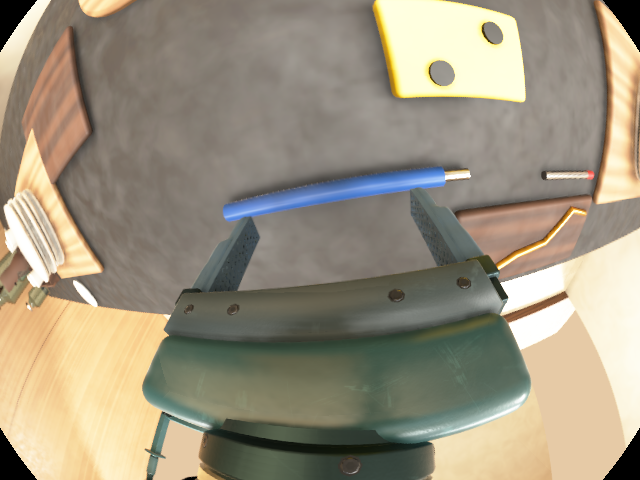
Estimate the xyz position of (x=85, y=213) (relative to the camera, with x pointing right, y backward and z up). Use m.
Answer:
(-0.433, -0.247, 0.049)

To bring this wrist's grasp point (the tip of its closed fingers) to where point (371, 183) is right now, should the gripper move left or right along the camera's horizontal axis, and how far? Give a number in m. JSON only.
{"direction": "right", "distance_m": 0.038}

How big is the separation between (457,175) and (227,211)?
230 millimetres

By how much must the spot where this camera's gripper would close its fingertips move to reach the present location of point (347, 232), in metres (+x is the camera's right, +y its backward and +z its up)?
(0.023, -0.092, -0.010)

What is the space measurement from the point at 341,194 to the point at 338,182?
11 mm

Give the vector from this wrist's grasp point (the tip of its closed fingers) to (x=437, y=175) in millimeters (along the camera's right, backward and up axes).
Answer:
(100, -26, 41)

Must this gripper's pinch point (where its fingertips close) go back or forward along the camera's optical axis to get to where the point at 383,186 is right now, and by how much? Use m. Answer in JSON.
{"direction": "forward", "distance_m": 0.037}

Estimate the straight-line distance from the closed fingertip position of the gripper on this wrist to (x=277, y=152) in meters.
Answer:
0.09

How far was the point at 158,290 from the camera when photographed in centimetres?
34.6

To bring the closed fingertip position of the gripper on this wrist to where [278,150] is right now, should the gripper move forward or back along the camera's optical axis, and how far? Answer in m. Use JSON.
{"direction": "forward", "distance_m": 0.042}

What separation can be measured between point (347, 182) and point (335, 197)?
0.68 inches

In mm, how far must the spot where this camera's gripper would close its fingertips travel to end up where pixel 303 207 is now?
82

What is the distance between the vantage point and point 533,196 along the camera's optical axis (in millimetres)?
190

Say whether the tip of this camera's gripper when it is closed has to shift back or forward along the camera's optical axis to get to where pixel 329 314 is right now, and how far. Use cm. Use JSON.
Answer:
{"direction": "back", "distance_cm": 9.3}

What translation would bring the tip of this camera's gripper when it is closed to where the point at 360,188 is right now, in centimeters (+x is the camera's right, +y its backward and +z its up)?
(2.9, -4.0, 2.7)

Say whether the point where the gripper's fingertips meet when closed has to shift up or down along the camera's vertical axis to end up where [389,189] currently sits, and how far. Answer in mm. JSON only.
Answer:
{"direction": "up", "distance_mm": 27}

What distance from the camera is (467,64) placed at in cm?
11.2

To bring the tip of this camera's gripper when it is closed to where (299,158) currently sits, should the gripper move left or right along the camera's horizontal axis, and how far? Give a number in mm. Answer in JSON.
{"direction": "left", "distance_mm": 26}

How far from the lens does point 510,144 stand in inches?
6.36

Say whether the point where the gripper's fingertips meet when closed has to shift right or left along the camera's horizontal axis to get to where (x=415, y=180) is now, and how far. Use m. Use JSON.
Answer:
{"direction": "right", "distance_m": 0.078}
